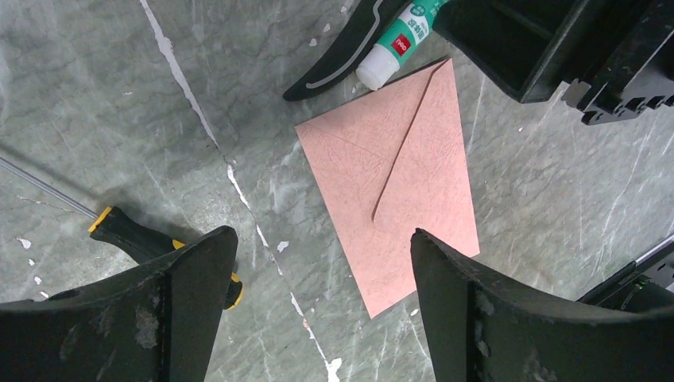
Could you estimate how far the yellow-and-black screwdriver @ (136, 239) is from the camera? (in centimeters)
16.8 centimetres.
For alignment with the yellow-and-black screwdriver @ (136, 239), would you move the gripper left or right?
Left.
